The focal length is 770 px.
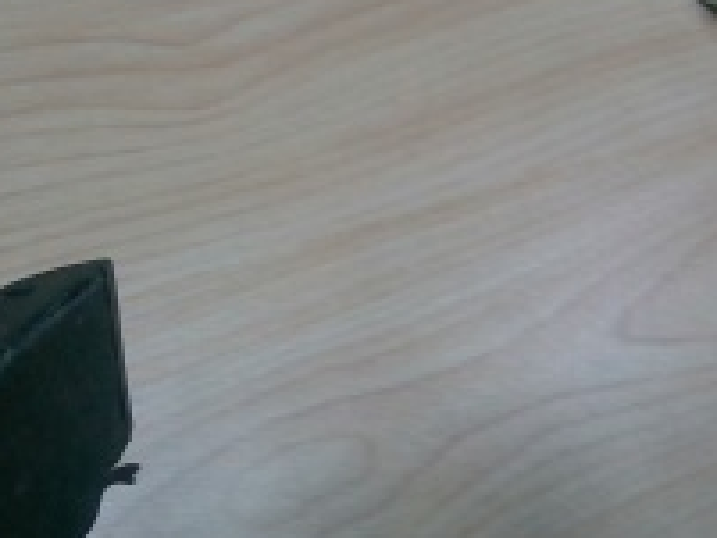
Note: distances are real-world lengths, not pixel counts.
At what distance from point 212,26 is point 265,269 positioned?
0.083 metres

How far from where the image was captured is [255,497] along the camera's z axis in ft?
0.401

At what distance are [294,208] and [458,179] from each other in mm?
36

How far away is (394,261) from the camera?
153 millimetres

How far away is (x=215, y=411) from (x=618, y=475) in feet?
0.223

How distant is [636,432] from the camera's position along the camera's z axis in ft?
0.427

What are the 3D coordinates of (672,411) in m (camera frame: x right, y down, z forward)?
(0.056, 0.025, 0.133)

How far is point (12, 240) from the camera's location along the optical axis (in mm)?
154

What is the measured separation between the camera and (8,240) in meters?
0.154

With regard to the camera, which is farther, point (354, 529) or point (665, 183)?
point (665, 183)

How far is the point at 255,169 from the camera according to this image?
0.169m

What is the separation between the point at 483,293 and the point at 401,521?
0.048 metres

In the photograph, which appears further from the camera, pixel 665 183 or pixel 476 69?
pixel 476 69

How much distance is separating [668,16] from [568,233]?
9.6 centimetres

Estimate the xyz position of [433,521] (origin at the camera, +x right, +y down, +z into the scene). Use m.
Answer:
(0.012, 0.039, 0.120)

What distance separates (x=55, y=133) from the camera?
0.174 m

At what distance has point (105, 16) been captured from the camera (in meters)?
0.203

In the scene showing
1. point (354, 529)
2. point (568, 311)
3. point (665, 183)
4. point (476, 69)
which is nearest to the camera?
point (354, 529)

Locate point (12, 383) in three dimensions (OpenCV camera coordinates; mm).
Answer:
(-31, 10, 71)

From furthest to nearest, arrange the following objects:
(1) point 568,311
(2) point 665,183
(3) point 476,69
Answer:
(3) point 476,69, (2) point 665,183, (1) point 568,311

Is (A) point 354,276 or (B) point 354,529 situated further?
(A) point 354,276

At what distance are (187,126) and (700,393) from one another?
12.1cm

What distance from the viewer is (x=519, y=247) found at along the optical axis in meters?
0.156
